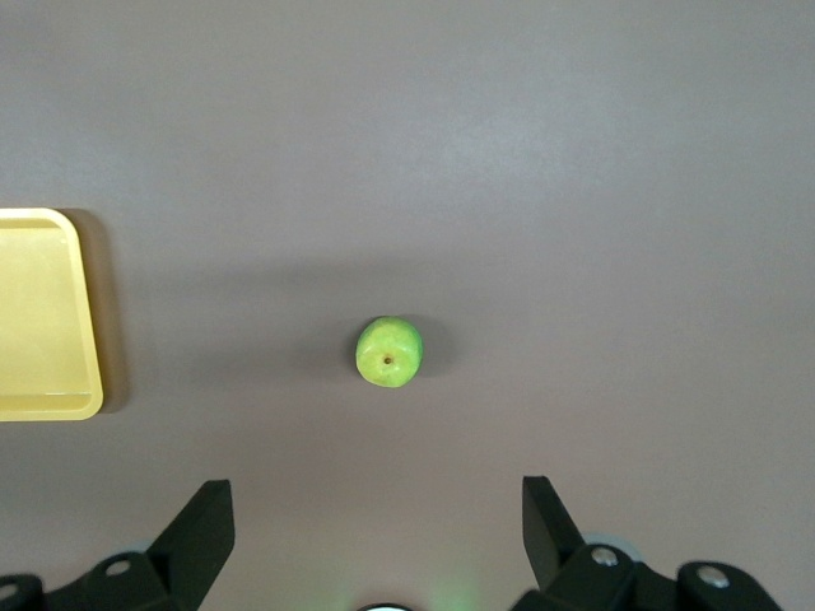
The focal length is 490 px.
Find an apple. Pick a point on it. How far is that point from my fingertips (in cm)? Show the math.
Where the fingertips would meet: at (377, 486), depth ≈ 16.4 cm
Apple: at (390, 351), depth ≈ 55.6 cm
Ahead = object depth − fingertip depth = 55.6 − 16.4 = 39.2 cm
Right of the fingertips ≈ -1.2 cm
Down from the fingertips ≈ -1.0 cm
Distance = √(ahead² + right² + down²) = √(39.2² + (-1.2)² + (-1.0)²) = 39.2 cm
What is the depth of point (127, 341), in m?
0.625
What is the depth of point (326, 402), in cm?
64.0
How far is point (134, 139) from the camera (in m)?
0.570
